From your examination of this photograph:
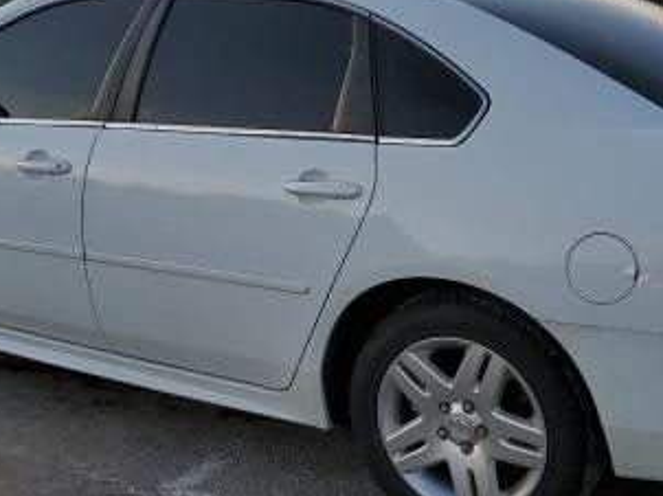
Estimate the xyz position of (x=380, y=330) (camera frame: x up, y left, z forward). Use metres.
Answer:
(-0.22, -0.14, 3.15)

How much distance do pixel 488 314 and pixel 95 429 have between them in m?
1.76

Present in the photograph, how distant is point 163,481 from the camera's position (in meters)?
3.67

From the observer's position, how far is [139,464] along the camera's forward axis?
3.80 meters

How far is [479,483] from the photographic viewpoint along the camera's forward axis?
10.2ft

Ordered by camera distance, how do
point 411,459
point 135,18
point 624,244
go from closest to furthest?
1. point 624,244
2. point 411,459
3. point 135,18

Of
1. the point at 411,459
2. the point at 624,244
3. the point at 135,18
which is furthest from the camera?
the point at 135,18

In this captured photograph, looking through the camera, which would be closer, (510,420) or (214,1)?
(510,420)

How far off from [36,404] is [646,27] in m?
2.56

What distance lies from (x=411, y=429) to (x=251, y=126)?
99 centimetres

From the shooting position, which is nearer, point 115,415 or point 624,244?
point 624,244

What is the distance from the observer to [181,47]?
366cm

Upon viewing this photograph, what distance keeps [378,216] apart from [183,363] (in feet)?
3.07

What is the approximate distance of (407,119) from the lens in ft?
10.2

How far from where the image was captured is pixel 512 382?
2997 millimetres

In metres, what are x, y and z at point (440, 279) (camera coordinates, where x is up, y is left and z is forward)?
(-0.08, -0.28, 2.98)

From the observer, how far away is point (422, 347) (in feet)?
10.1

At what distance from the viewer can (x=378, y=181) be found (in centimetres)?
308

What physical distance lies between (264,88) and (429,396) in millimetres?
1029

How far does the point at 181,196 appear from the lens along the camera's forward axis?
3446 mm

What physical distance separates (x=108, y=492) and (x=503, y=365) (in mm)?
1384

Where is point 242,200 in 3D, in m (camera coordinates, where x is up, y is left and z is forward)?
(0.13, 0.25, 3.31)

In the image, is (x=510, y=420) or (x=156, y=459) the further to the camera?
(x=156, y=459)
